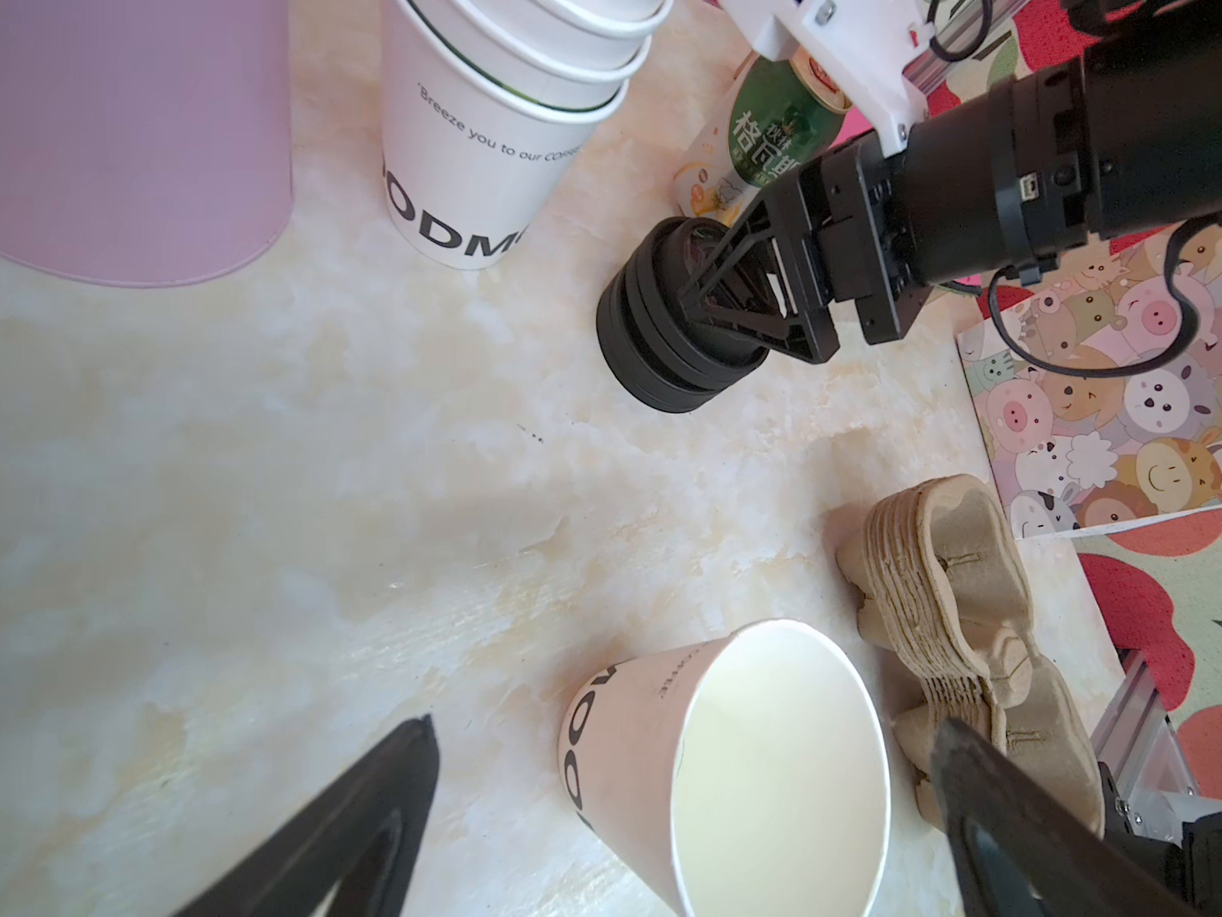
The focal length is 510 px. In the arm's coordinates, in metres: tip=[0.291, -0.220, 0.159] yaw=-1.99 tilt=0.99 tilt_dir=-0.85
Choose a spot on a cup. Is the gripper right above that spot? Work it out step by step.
Cup: at (670, 750)
Going straight down, the gripper lands at: (480, 712)
Error right in the picture ≈ 0.025 m
Error up in the picture ≈ -0.005 m
Picture right, in the arm's axes = (cos(yaw), sin(yaw)) = (cos(-1.99), sin(-1.99)) = (-0.407, -0.913)
Picture up, in the arm's axes = (-sin(yaw), cos(yaw)) = (0.913, -0.407)
Move = error right · picture right + error up · picture up = 0.025 · (-0.407, -0.913) + (-0.005) · (0.913, -0.407) = (-0.015, -0.021) m
Target = tip + move = (0.291, -0.220) + (-0.015, -0.021) = (0.276, -0.241) m
Distance to move = √((-0.015)² + (-0.021)²) = 0.026 m
Lined up (within 0.02 m)? 0.026 ≥ 0.02, so no
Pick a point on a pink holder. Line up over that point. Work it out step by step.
Pink holder: at (125, 103)
Going straight down, the gripper lands at: (480, 712)
Error right in the picture ≈ -0.128 m
Error up in the picture ≈ 0.141 m
Picture right, in the arm's axes = (cos(yaw), sin(yaw)) = (cos(-1.99), sin(-1.99)) = (-0.407, -0.913)
Picture up, in the arm's axes = (-sin(yaw), cos(yaw)) = (0.913, -0.407)
Move = error right · picture right + error up · picture up = -0.128 · (-0.407, -0.913) + 0.141 · (0.913, -0.407) = (0.181, 0.059) m
Target = tip + move = (0.291, -0.220) + (0.181, 0.059) = (0.472, -0.161) m
Distance to move = √(0.181² + 0.059²) = 0.190 m
Lined up to begin with (within 0.02 m)? 0.190 ≥ 0.02, so no
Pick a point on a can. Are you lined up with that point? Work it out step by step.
Can: at (782, 109)
Going straight down, the gripper lands at: (480, 712)
Error right in the picture ≈ 0.098 m
Error up in the picture ≈ 0.284 m
Picture right, in the arm's axes = (cos(yaw), sin(yaw)) = (cos(-1.99), sin(-1.99)) = (-0.407, -0.913)
Picture up, in the arm's axes = (-sin(yaw), cos(yaw)) = (0.913, -0.407)
Move = error right · picture right + error up · picture up = 0.098 · (-0.407, -0.913) + 0.284 · (0.913, -0.407) = (0.219, -0.205) m
Target = tip + move = (0.291, -0.220) + (0.219, -0.205) = (0.510, -0.425) m
Distance to move = √(0.219² + (-0.205)²) = 0.300 m
Lined up (within 0.02 m)? 0.300 ≥ 0.02, so no
